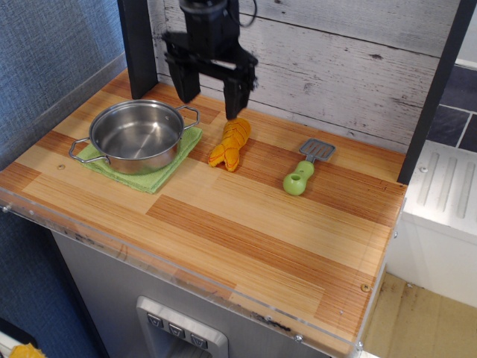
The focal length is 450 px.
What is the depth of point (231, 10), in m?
0.401
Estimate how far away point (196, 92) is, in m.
0.475
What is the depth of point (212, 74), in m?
0.427
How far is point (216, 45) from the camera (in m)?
0.401
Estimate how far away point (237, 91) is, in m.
0.411
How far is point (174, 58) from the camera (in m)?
0.432
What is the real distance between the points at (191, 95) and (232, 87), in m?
0.074
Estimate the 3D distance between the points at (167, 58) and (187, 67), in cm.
2.1
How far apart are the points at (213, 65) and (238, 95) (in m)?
0.040
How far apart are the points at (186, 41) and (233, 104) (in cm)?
7.3
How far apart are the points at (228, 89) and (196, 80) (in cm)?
6.7
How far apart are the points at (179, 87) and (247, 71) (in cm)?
8.2
